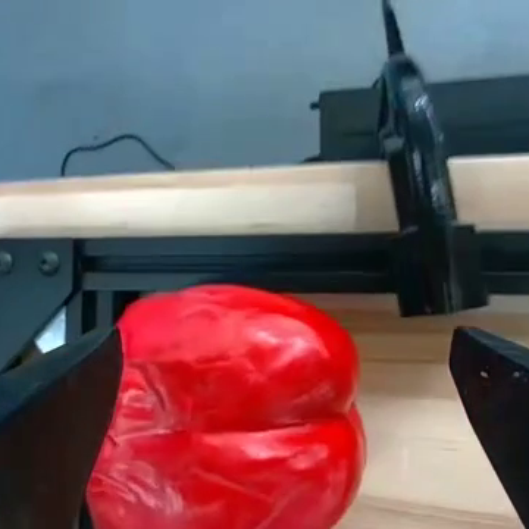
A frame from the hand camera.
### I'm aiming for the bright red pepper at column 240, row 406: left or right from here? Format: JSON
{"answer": "left"}

